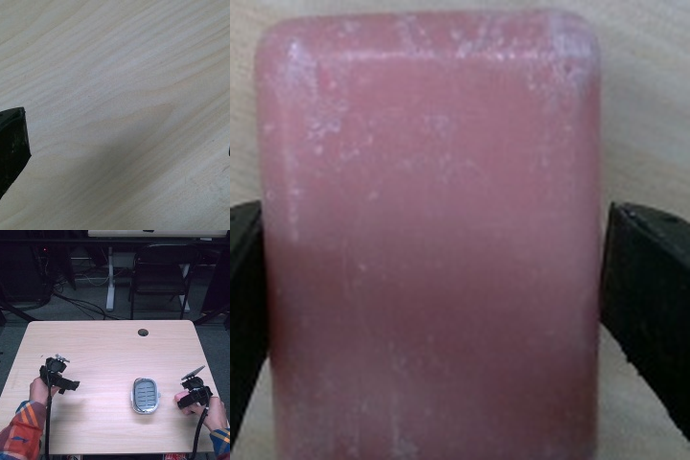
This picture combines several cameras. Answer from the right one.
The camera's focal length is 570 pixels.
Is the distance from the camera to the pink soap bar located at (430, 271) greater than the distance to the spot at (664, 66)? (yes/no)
no
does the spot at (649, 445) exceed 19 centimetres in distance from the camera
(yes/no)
no
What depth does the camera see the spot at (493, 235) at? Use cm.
The depth is 7.9 centimetres.
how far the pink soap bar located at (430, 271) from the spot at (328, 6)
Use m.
Around 0.059 metres.
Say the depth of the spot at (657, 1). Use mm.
The spot at (657, 1) sits about 113 millimetres away.
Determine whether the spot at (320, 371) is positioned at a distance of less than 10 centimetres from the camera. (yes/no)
yes
